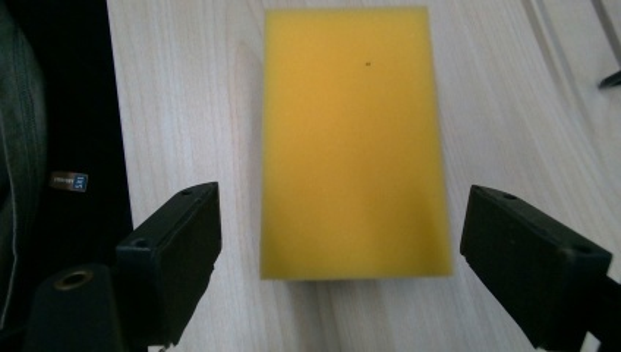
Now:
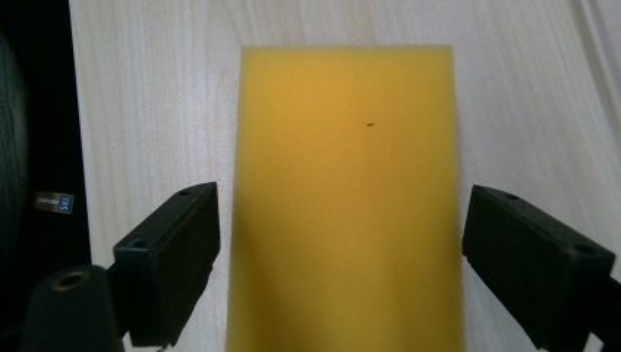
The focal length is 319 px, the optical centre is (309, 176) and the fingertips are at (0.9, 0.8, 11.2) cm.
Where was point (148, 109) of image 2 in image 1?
[179, 84]
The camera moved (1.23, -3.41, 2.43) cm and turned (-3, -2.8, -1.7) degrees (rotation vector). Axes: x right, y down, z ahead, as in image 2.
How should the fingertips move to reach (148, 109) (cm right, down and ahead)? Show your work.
Same point in image 1: (179, 84)
Lens distortion: small
Without the rotation = (179, 84) rotated by (3, 2.8, 1.7) degrees = (198, 64)
Disparity in x = 198 - 148 = 50 px
Pixels from centre = 198 - 309 = -111 px
Depth = (focal length * move right - pixels from centre * move ahead) / disparity = (319 * 1.23 - (-111) * 2.43) / 50 = (392.37 - (-269.73)) / 50 = 662.1 / 50 = 13.2 cm
Right of the camera = (x - centre x) * depth / focal length = (148 - 309) * 13.2 / 319 = -6.7 cm
Down from the camera = (y - centre y) * depth / focal length = (109 - 176) * 13.2 / 319 = -2.8 cm
Offset = (right, down, depth) - fingertips = (-6.7, -2.8, 13.2) - (0.9, 0.8, 11.2) = (-7.6, -3.6, 2.0) cm
Is that point where the fingertips would close? no
